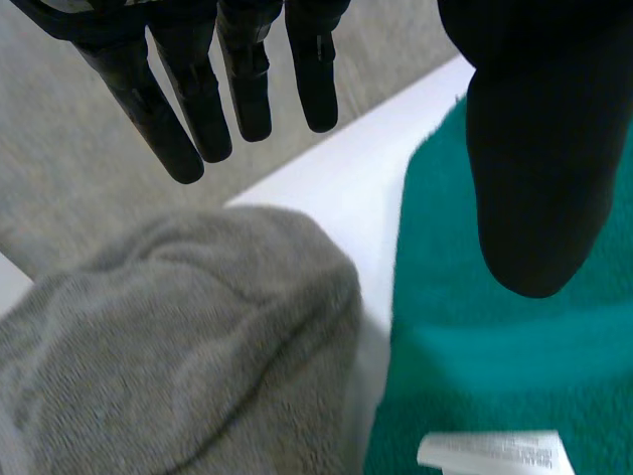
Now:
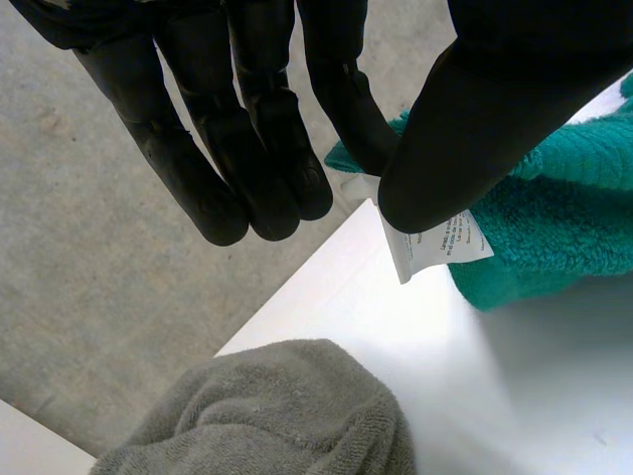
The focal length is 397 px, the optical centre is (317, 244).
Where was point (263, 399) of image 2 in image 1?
[219, 248]
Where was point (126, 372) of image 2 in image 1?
[94, 223]
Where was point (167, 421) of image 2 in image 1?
[118, 253]
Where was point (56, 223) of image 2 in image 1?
[39, 39]
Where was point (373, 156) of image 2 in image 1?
moved
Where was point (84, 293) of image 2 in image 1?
[60, 127]
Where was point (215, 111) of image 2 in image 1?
moved
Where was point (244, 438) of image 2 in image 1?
[190, 277]
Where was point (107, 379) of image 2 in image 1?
[73, 225]
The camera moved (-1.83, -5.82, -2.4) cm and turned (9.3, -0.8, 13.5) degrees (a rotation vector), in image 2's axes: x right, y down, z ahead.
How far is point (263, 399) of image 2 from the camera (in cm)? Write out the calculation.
Same point in image 1: (219, 248)
Lens distortion: small
With the camera's turn undone = (219, 248) rotated by (-9.3, 0.8, -13.5) degrees = (234, 335)
Disparity in y = 335 - 399 = -64 px
Pixels from centre = 335 - 244 = 91 px
Depth = (focal length * move down - pixels from centre * move ahead) / disparity = (397 * (-5.82) - 91 * (-2.4)) / (-64) = (-2310.54 - (-218.4)) / (-64) = -2092.14 / (-64) = 32.7 cm
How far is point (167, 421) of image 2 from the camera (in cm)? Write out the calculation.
Same point in image 1: (118, 253)
Lens distortion: small
With the camera's turn undone = (118, 253) rotated by (-9.3, 0.8, -13.5) degrees = (135, 364)
Disparity in y = 364 - 421 = -57 px
Pixels from centre = 364 - 244 = 120 px
Depth = (focal length * move down - pixels from centre * move ahead) / disparity = (397 * (-5.82) - 120 * (-2.4)) / (-57) = (-2310.54 - (-288)) / (-57) = -2022.54 / (-57) = 35.5 cm
